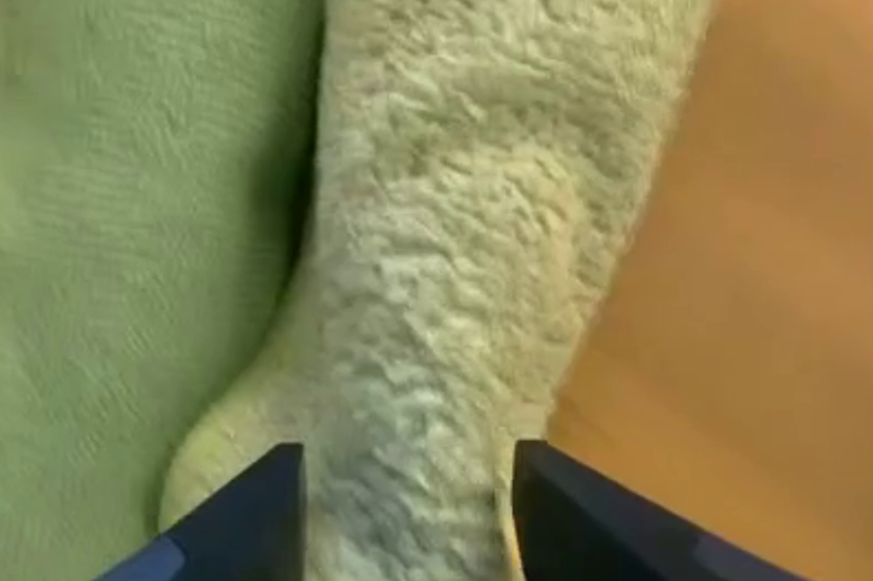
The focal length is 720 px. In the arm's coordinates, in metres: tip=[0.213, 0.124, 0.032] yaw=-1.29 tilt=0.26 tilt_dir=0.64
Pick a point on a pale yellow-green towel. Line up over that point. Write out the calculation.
Pale yellow-green towel: at (480, 282)
Going straight down, the gripper lands at: (408, 471)
Offset right in the picture ~ 0.010 m
Offset up in the picture ~ 0.028 m
Picture right, in the arm's axes = (cos(yaw), sin(yaw)) = (cos(-1.29), sin(-1.29)) = (0.277, -0.961)
Picture up, in the arm's axes = (-sin(yaw), cos(yaw)) = (0.961, 0.277)
Move = offset right * picture right + offset up * picture up = 0.010 * (0.277, -0.961) + 0.028 * (0.961, 0.277) = (0.030, -0.002) m
Goal = tip + move = (0.213, 0.124) + (0.030, -0.002) = (0.243, 0.122) m
Distance to move = sqrt(0.030**2 + (-0.002)**2) = 0.030 m
Lined up before moving (within 0.02 m)? 0.030 >= 0.02, so no
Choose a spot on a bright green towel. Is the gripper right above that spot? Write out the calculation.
Bright green towel: at (106, 262)
Going straight down, the gripper lands at: (408, 471)
Offset right in the picture ~ -0.056 m
Offset up in the picture ~ 0.032 m
Picture right, in the arm's axes = (cos(yaw), sin(yaw)) = (cos(-1.29), sin(-1.29)) = (0.277, -0.961)
Picture up, in the arm's axes = (-sin(yaw), cos(yaw)) = (0.961, 0.277)
Move = offset right * picture right + offset up * picture up = -0.056 * (0.277, -0.961) + 0.032 * (0.961, 0.277) = (0.015, 0.063) m
Goal = tip + move = (0.213, 0.124) + (0.015, 0.063) = (0.228, 0.187) m
Distance to move = sqrt(0.015**2 + 0.063**2) = 0.065 m
Lined up (within 0.02 m)? 0.065 >= 0.02, so no
